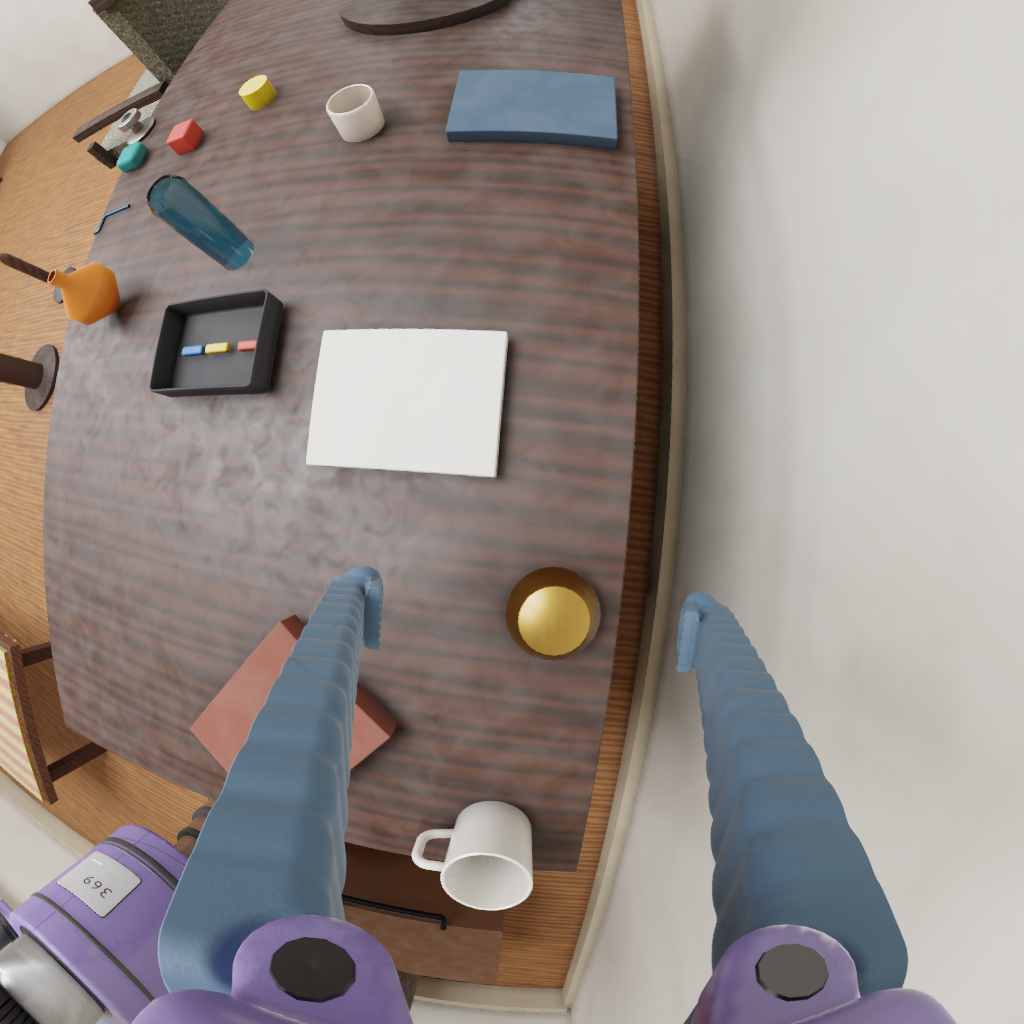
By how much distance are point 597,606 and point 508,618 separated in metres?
0.083

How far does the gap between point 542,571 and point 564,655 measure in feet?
0.265

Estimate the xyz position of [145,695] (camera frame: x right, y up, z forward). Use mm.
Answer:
(-501, -251, 468)

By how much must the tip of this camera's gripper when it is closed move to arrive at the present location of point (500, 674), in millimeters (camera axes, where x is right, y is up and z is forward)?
(-24, -93, 151)

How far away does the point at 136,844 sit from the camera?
480 mm

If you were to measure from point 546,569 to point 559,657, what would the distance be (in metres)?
0.084

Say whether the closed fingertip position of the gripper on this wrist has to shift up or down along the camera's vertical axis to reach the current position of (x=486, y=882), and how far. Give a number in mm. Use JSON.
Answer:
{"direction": "down", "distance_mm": 332}

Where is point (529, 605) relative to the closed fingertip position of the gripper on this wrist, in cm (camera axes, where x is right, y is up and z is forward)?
(0.3, -1.4, 11.2)

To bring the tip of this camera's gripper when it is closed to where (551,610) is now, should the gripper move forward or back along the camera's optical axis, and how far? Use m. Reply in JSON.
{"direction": "forward", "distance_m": 0.106}

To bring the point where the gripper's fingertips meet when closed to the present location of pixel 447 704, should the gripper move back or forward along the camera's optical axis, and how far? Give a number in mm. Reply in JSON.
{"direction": "forward", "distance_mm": 154}

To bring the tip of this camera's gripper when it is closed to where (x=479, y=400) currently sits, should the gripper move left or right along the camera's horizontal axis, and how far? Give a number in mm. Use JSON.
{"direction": "left", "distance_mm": 42}

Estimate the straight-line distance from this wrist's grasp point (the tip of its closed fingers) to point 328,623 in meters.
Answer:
0.146

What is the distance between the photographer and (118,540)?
465 millimetres

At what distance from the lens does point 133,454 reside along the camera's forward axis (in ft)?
1.514

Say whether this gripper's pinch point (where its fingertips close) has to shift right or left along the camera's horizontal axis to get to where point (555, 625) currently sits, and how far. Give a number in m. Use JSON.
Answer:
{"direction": "right", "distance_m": 0.025}

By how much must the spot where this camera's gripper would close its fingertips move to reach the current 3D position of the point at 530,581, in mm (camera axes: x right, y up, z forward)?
(5, 5, 127)

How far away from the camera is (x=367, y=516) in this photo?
44.9cm

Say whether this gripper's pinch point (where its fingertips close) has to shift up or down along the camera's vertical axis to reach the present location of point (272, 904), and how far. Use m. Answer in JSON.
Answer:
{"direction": "up", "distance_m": 0.017}

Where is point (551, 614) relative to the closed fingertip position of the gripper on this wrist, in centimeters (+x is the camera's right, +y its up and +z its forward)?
(2.2, -2.1, 10.5)

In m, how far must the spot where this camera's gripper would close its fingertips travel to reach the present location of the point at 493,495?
0.172
